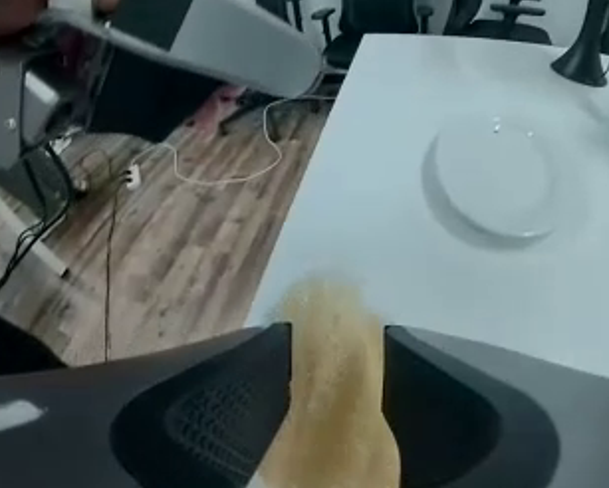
The surface at [235, 137] sits 179.9 cm from the camera.
A straight line from the surface at [546, 227] to the surface at [429, 84] would be 25.4 cm long.
From the viewpoint of this photo, the surface at [602, 256] is 15.6 cm away.
The distance from the camera to the surface at [429, 84] is 32.8 cm.
The distance from the camera to the surface at [546, 227] is 17.0 cm.
The surface at [532, 104] sits 27.4 cm from the camera.
Measured from the camera, the farther of the surface at [431, 304] and the surface at [504, 74] is the surface at [504, 74].
A straight line from the surface at [504, 74] to the surface at [602, 256] would be 31.7 cm long.
